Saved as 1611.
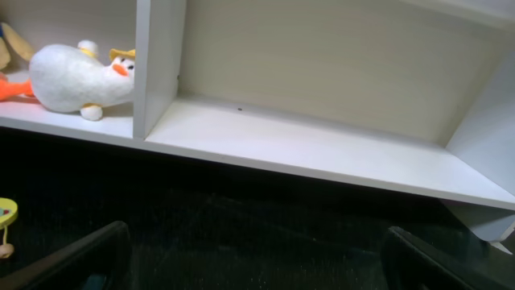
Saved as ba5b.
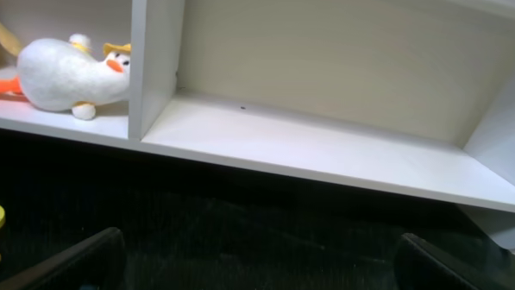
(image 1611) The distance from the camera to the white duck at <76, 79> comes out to 11.0 in.
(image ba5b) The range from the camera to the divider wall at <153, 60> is 11.6 in.
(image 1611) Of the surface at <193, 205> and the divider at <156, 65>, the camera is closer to the divider at <156, 65>.
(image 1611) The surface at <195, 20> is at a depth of 16.3 in.
